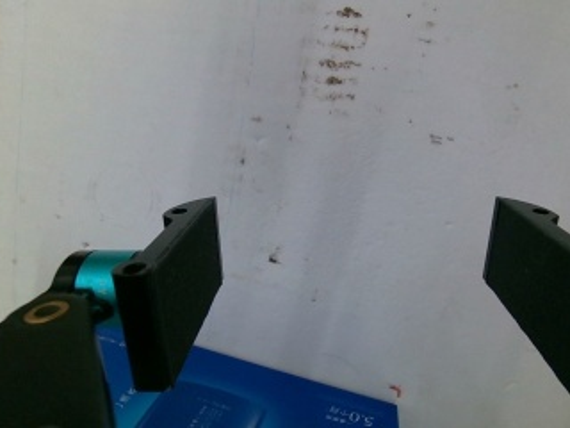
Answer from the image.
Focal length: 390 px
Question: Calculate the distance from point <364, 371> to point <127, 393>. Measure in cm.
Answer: 16.4 cm

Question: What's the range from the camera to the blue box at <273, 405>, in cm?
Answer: 26.2 cm

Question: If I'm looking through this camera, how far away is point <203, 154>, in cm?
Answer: 29.4 cm

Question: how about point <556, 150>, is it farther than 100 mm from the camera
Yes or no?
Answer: yes

